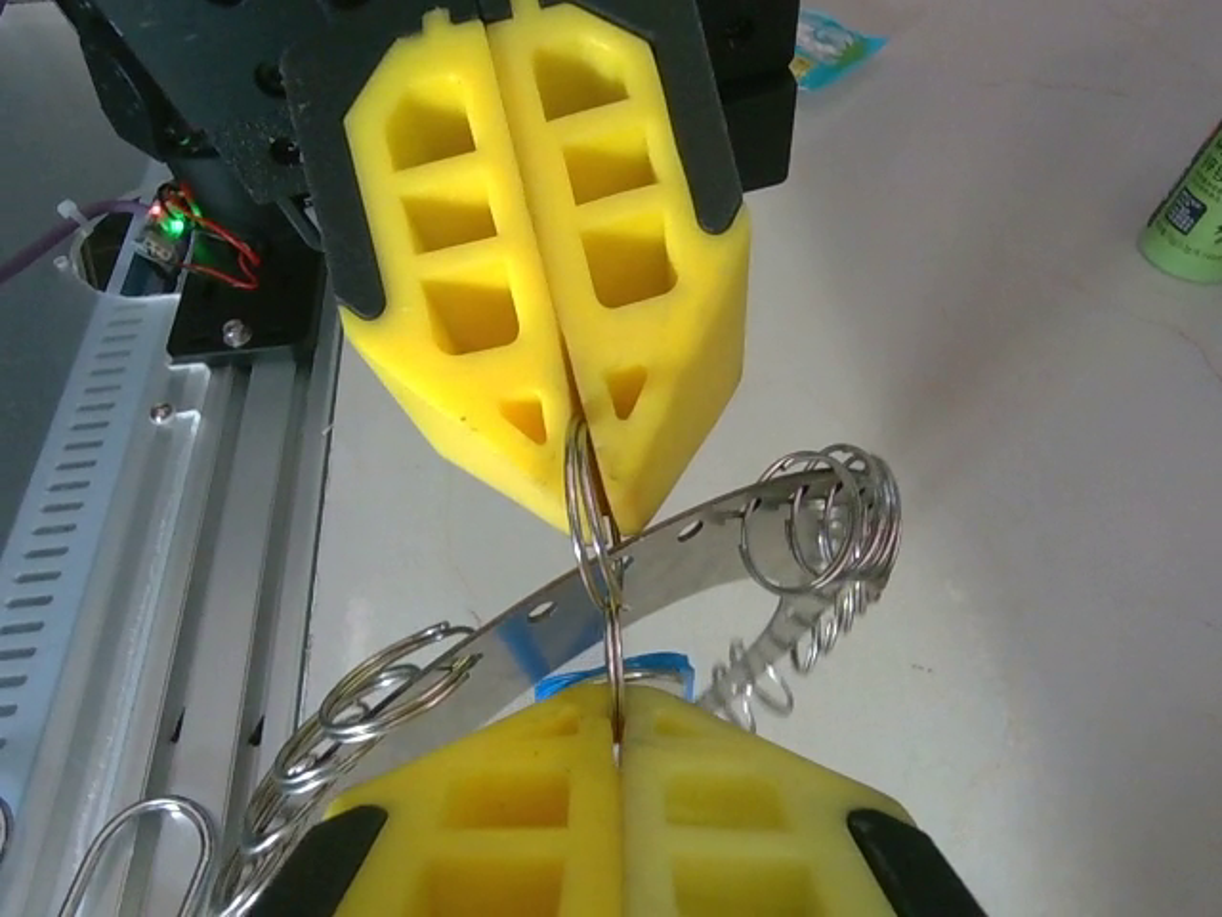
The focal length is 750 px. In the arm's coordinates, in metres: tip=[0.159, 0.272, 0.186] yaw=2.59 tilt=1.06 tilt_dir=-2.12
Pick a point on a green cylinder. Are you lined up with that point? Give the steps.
Green cylinder: at (1180, 237)
Where the gripper would land if lowered vertically: (616, 870)
Offset right in the picture ≈ 0.278 m
Offset up in the picture ≈ 0.275 m
Picture right, in the arm's axes = (cos(yaw), sin(yaw)) = (cos(2.59), sin(2.59)) = (-0.852, 0.524)
Picture up, in the arm's axes = (-sin(yaw), cos(yaw)) = (-0.524, -0.852)
Move = offset right × picture right + offset up × picture up = 0.278 × (-0.852, 0.524) + 0.275 × (-0.524, -0.852) = (-0.381, -0.089) m
Goal = tip + move = (0.159, 0.272) + (-0.381, -0.089) = (-0.222, 0.183) m
Distance to move = √((-0.381)² + (-0.089)²) = 0.391 m
Lined up (within 0.02 m)? 0.391 ≥ 0.02, so no
